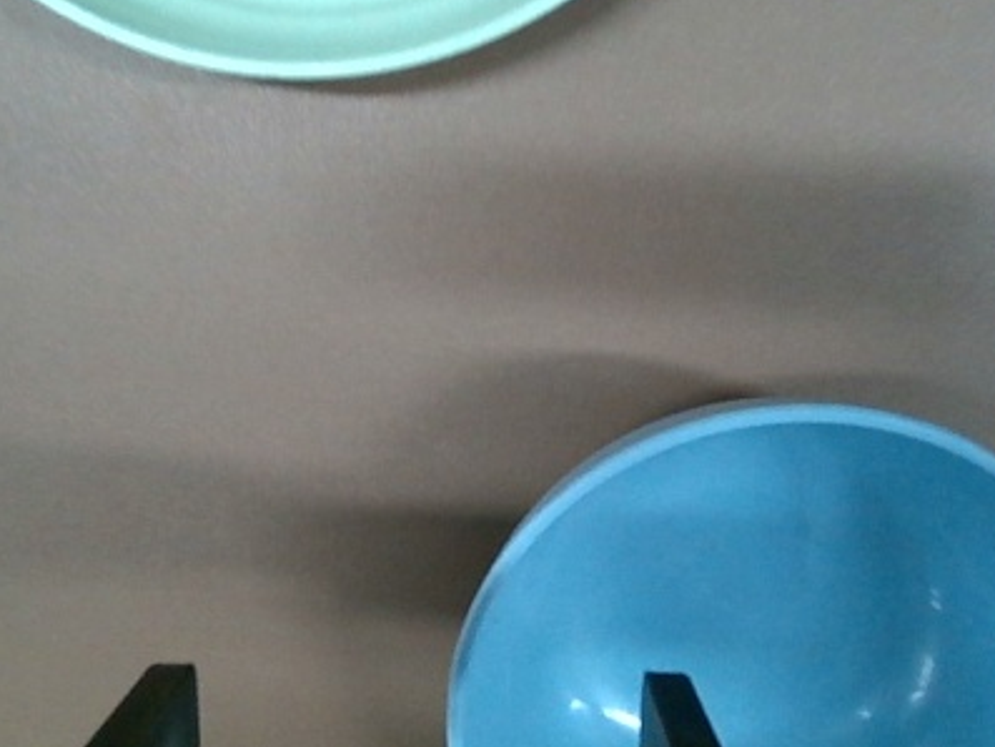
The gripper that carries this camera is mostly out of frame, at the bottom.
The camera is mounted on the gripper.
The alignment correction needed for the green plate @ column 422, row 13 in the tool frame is 0.1 inches to the left and 5.3 inches up.
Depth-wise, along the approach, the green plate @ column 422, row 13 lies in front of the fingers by 1.9 inches.
